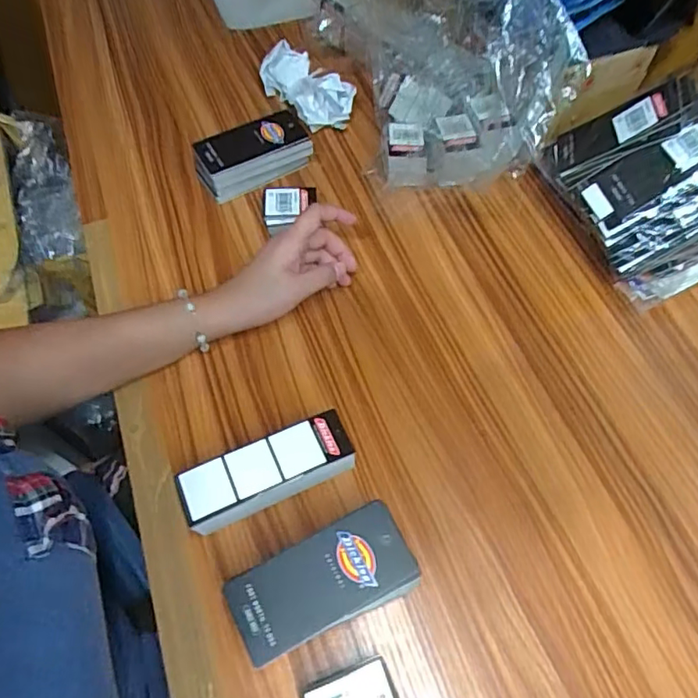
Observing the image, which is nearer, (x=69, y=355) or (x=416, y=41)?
(x=69, y=355)

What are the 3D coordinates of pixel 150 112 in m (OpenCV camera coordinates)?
(-0.227, -0.271, 0.636)

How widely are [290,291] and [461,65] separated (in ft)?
0.940

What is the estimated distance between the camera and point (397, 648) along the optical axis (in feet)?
1.227

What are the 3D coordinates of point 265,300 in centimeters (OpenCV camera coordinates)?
(-6.8, -4.0, 45.3)

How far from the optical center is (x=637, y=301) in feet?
1.698

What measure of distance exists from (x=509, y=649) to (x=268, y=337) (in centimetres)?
29.9

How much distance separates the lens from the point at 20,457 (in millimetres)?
263

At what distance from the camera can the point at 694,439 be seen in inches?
17.99

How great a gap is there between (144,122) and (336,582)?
0.542 m

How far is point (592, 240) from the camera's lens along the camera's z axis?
1.830 ft

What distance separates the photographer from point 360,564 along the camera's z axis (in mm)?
337

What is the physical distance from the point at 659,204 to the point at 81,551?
1.624 feet

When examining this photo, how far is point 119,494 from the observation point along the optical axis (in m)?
0.511

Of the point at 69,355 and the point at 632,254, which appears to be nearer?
the point at 69,355

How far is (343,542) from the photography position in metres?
0.341

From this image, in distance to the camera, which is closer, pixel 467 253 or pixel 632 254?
pixel 632 254

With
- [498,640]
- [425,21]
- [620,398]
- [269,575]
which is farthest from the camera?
[425,21]

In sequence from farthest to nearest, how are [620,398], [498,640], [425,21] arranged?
[425,21] > [620,398] > [498,640]

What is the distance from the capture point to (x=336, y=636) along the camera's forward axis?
14.81 inches

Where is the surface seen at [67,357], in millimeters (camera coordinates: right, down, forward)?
(-207, 7, 410)

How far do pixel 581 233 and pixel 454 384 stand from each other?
22.2 cm

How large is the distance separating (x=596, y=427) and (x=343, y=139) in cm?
40.2
